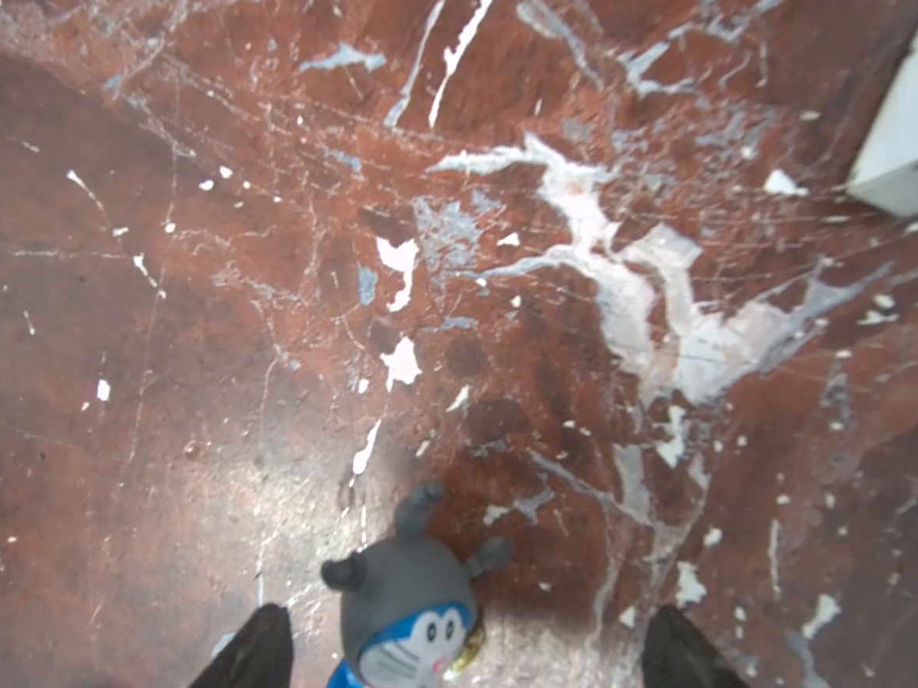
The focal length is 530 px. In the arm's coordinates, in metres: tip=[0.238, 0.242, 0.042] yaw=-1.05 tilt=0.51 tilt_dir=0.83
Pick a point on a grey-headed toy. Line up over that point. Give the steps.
Grey-headed toy: at (404, 618)
Going straight down, the gripper lands at: (462, 608)
Offset right in the image ~ -0.010 m
Offset up in the image ~ 0.001 m
Image right, in the arm's axes = (cos(yaw), sin(yaw)) = (cos(-1.05), sin(-1.05)) = (0.498, -0.867)
Image up, in the arm's axes = (-sin(yaw), cos(yaw)) = (0.867, 0.498)
Move = offset right * image right + offset up * image up = -0.010 * (0.498, -0.867) + 0.001 * (0.867, 0.498) = (-0.004, 0.009) m
Goal = tip + move = (0.238, 0.242) + (-0.004, 0.009) = (0.234, 0.251) m
Length of the move = sqrt((-0.004)**2 + 0.009**2) = 0.010 m
Lined up to begin with (within 0.02 m)? 0.010 < 0.02, so yes
